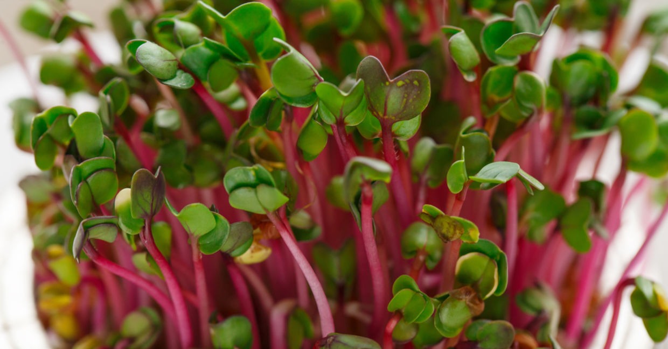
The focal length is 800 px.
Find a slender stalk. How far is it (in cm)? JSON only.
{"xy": [373, 256], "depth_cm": 11.4}
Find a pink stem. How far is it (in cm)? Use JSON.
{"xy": [595, 260], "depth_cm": 14.2}
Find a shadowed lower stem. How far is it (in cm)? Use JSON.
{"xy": [308, 275], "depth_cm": 11.5}
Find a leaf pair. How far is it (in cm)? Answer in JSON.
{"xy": [504, 175], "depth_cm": 10.0}
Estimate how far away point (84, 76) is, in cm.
14.6
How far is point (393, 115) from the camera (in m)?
0.103
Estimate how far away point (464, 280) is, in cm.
11.5
